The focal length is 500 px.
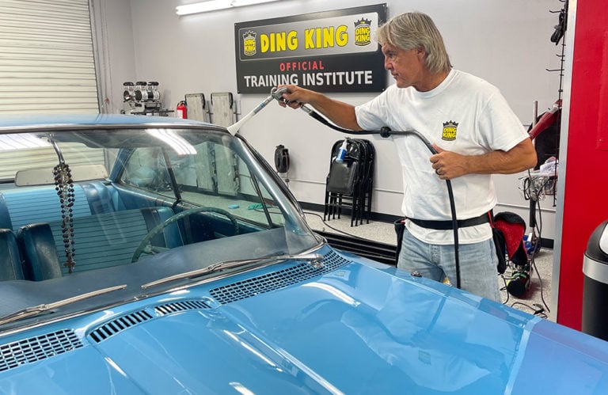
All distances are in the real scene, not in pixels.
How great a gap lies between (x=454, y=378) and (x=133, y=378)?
2.52 feet

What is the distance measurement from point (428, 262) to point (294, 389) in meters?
1.29

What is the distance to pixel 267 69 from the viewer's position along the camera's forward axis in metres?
7.20

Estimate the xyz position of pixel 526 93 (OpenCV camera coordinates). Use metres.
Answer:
(2.23, -1.05, 4.99)

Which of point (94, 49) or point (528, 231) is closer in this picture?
point (528, 231)

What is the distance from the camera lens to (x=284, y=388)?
3.77 ft

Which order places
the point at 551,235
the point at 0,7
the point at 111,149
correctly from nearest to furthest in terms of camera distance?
the point at 111,149 < the point at 551,235 < the point at 0,7

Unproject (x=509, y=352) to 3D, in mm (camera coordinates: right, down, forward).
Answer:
(550, 415, 1332)

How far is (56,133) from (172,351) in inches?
38.3

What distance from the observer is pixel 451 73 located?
2.11 meters

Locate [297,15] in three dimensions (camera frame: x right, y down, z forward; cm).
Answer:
(-9, -244, 668)

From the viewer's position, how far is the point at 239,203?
7.18 ft

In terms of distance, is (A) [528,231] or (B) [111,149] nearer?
(B) [111,149]

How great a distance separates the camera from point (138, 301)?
1.53 m

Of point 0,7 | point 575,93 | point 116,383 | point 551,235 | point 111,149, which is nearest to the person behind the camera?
point 116,383

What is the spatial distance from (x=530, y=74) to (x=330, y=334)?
14.6 ft

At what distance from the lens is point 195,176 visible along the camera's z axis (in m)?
2.11

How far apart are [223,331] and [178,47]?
8.01m

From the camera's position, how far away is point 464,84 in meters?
2.07

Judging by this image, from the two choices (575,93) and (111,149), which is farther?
(575,93)

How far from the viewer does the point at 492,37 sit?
513 cm

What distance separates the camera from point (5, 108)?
8211 millimetres

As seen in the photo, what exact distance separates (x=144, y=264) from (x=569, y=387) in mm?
1296
